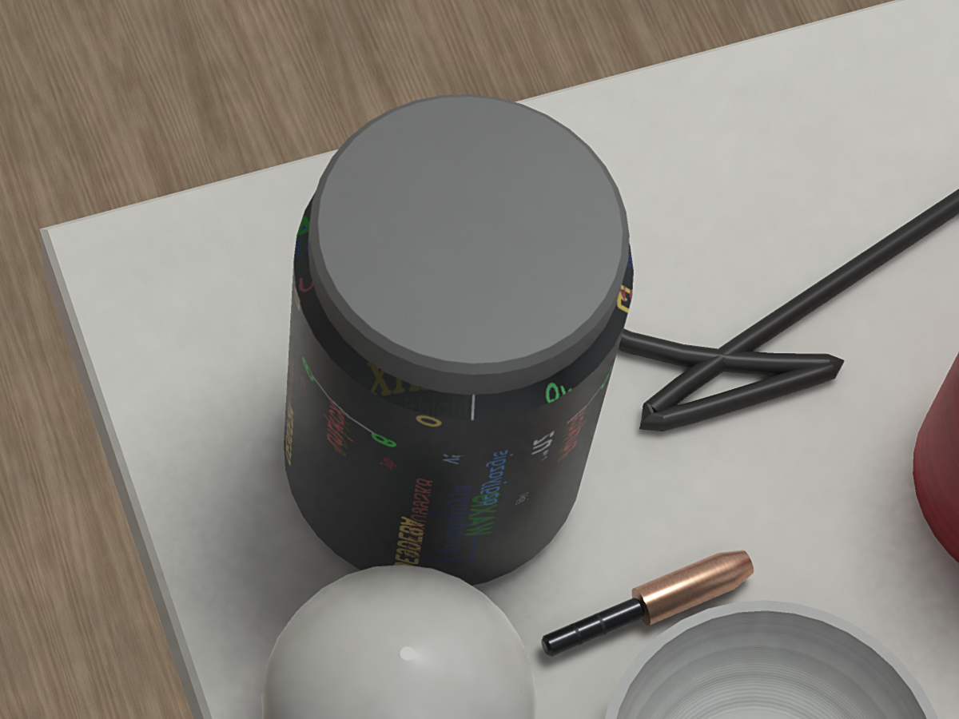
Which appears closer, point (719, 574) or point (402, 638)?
point (402, 638)

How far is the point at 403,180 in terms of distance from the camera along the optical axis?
70.4 cm

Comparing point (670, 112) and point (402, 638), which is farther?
point (670, 112)

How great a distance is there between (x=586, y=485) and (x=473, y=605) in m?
0.10

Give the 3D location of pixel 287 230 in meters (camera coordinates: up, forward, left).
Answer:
(0.038, 0.850, 0.057)

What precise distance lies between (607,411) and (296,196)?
114 millimetres

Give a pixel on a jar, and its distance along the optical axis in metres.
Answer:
(452, 335), 0.686 metres

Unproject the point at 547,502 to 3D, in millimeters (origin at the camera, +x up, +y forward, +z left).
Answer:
(-38, 769, -18)

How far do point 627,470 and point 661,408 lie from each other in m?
0.02

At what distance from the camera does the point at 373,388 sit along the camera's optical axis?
0.70 m

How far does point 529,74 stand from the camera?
171.5cm

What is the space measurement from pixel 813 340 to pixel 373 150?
19.4 cm

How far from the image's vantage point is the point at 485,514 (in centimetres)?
75.3

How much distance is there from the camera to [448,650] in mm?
720

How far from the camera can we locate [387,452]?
0.72 m

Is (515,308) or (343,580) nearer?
(515,308)

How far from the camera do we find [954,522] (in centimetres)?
80.7

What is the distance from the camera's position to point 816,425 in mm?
836
